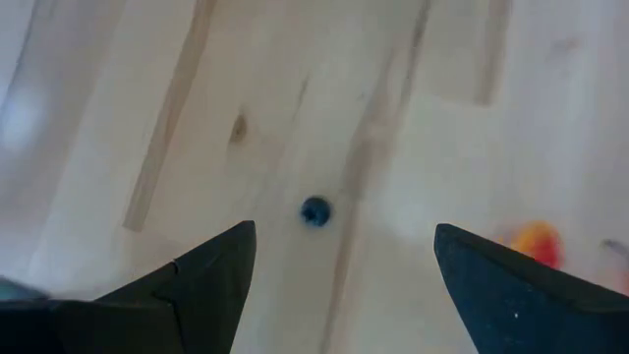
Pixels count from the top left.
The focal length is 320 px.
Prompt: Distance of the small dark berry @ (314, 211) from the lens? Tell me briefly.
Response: The camera is separated from the small dark berry @ (314, 211) by 16.0 cm.

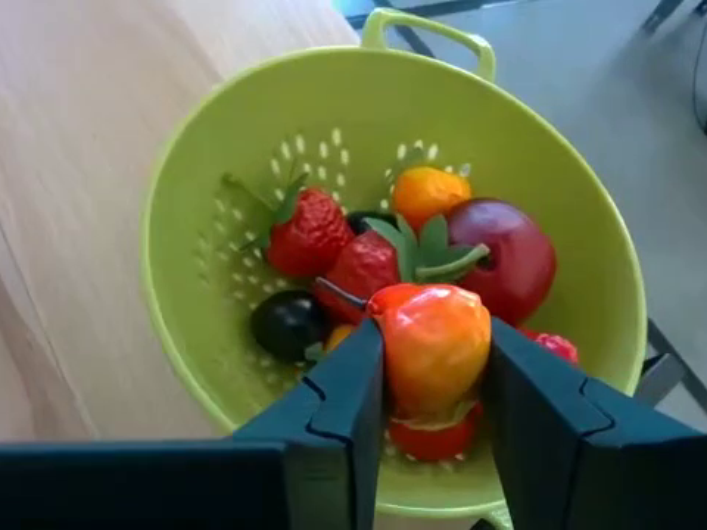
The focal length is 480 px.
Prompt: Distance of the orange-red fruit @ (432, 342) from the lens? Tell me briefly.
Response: The camera is separated from the orange-red fruit @ (432, 342) by 8.9 cm.

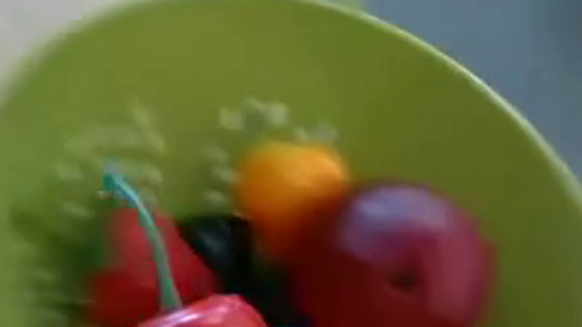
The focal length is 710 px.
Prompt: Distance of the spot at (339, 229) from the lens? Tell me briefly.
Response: The camera is separated from the spot at (339, 229) by 17.1 cm.

